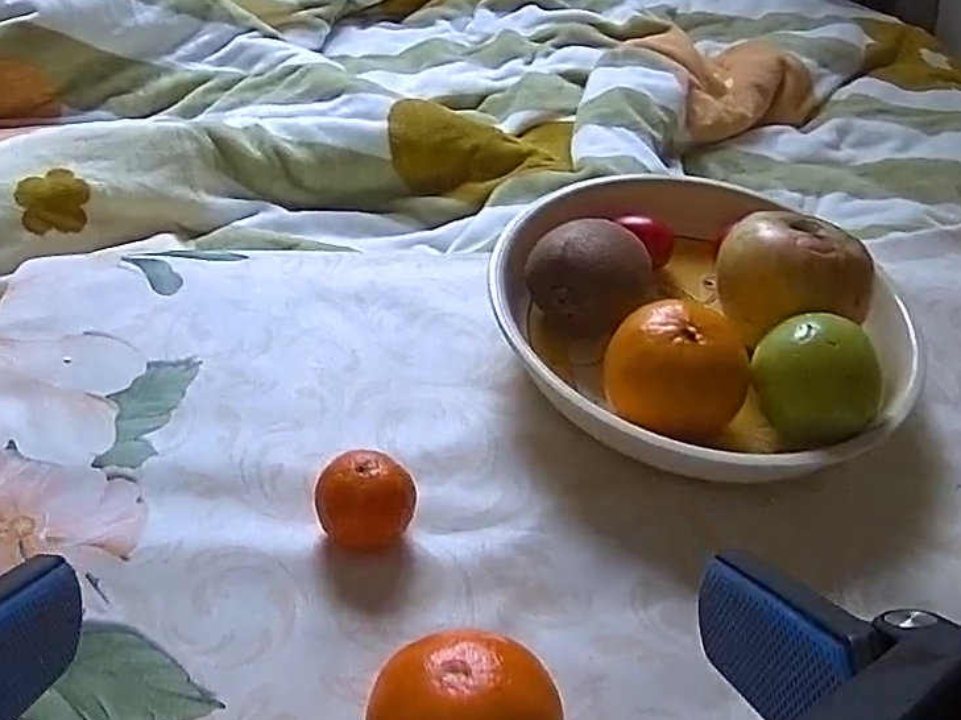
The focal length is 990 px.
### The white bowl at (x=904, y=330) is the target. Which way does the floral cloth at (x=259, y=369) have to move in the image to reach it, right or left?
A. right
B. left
A. right

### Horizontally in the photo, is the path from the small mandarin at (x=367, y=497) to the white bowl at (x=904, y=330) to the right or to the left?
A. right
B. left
A. right

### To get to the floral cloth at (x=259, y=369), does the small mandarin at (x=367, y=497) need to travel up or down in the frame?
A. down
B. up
B. up

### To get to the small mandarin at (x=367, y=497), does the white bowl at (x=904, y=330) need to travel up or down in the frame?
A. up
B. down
B. down

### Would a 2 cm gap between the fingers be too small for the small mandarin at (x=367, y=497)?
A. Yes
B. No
A. Yes

